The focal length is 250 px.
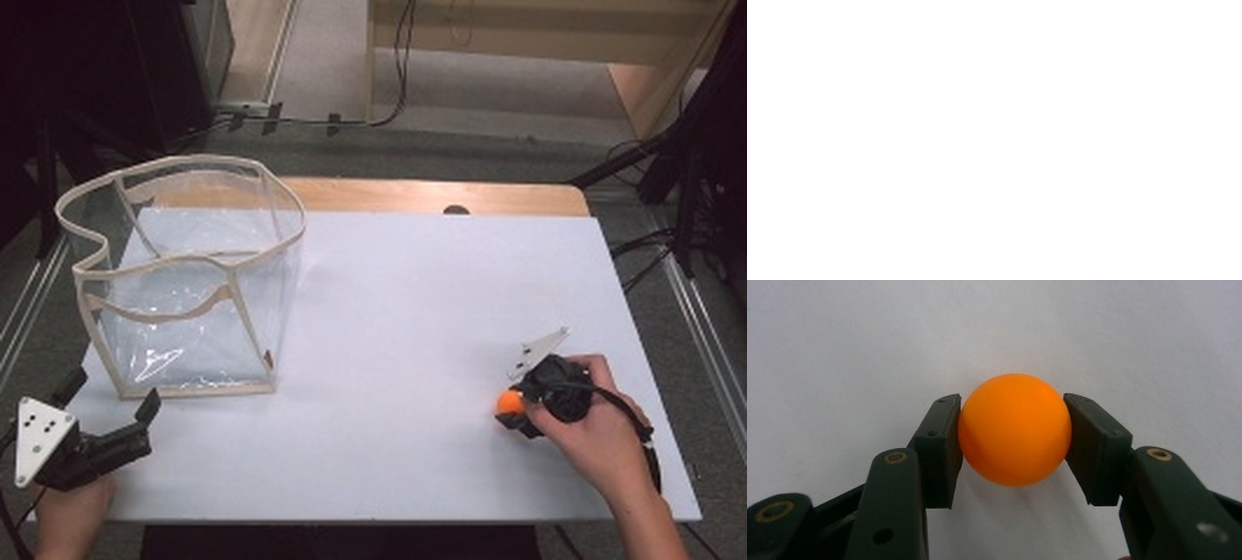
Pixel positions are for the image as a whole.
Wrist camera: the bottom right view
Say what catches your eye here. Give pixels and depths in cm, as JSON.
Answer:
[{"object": "orange ball", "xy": [1013, 427], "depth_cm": 8.6}]

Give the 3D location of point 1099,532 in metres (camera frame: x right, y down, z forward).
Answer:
(0.050, 0.053, 0.118)

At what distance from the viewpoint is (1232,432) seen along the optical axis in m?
0.12

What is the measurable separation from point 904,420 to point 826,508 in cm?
6.0

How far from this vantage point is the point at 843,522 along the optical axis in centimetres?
6.5

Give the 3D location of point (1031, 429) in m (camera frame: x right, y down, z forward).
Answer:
(0.012, 0.003, 0.086)

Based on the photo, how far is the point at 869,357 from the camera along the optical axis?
120mm

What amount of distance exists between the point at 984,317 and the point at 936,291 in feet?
0.09

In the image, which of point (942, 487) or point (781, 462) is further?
point (781, 462)

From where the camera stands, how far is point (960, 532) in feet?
0.38

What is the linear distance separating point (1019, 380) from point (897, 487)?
55 mm

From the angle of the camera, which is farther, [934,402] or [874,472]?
[934,402]

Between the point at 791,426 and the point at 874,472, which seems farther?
the point at 791,426

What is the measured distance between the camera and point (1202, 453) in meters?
0.12

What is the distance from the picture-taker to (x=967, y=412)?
93 mm

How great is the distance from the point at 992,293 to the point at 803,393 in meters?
0.10

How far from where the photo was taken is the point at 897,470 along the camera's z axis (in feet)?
0.22

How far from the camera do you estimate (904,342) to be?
12.1cm
